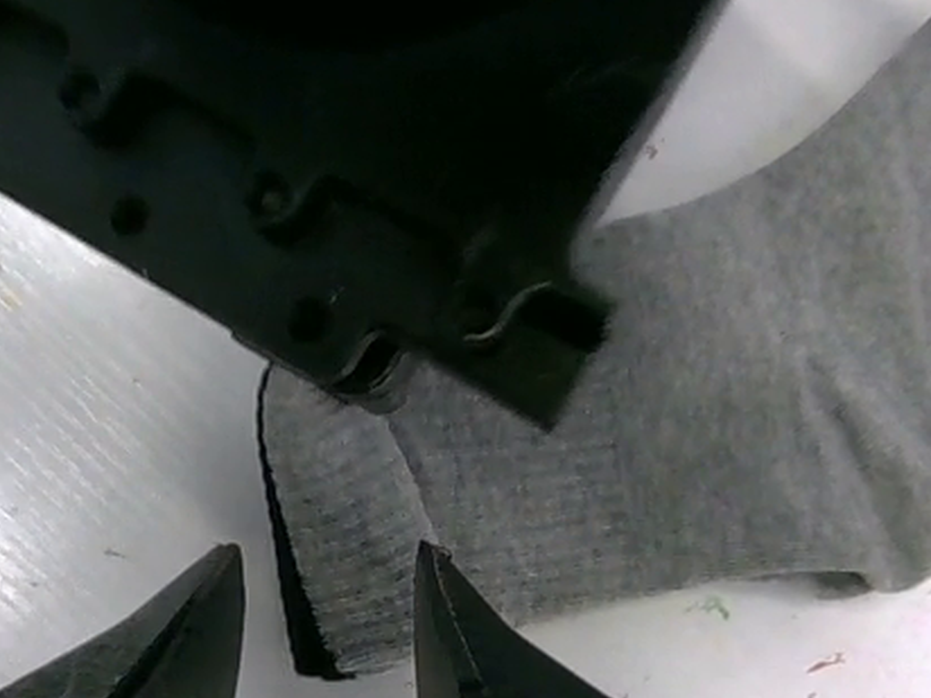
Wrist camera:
distance, fingertips to the grey sock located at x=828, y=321 = 13.5 cm.
